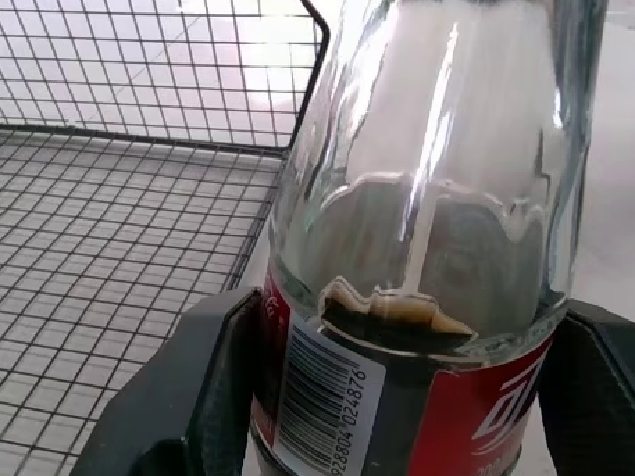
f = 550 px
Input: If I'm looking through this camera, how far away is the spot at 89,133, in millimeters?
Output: It's roughly 317 mm from the lens.
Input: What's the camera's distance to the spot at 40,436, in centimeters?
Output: 17.2 cm.
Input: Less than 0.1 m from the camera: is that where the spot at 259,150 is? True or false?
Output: false
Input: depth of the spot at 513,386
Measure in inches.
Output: 2.8 in.
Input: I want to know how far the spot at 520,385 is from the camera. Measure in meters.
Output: Its depth is about 0.071 m.
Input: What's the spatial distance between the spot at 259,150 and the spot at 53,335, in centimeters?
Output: Around 14.0 cm, point to point.
